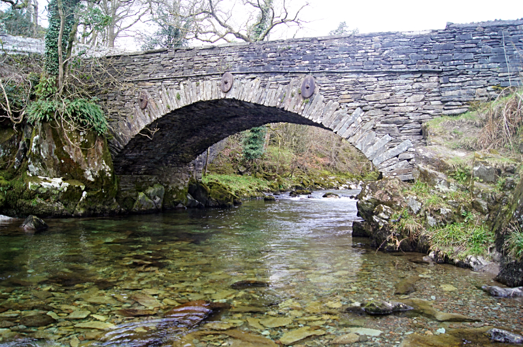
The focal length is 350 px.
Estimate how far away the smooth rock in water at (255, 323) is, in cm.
308.0
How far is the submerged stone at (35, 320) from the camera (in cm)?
302.0
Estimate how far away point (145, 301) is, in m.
3.598
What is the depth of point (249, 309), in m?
3.395
